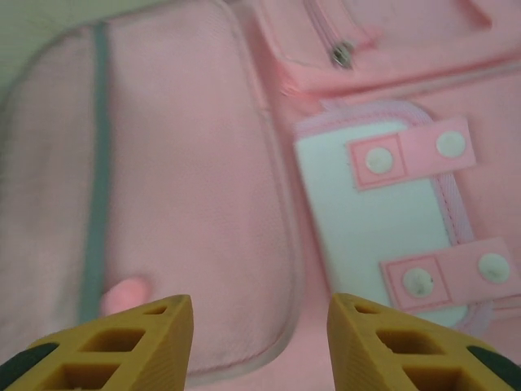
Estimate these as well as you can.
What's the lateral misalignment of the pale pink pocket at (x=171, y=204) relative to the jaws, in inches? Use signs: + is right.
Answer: -1.9
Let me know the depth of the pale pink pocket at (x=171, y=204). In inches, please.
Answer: 6.6
